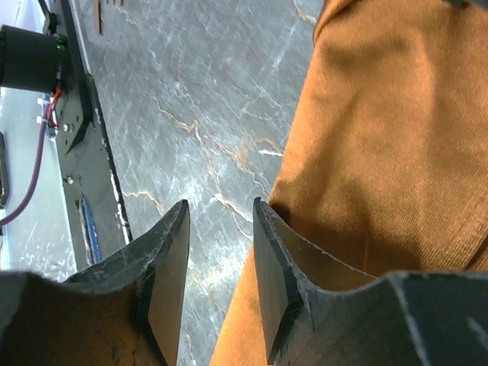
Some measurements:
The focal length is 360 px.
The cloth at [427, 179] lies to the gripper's right.
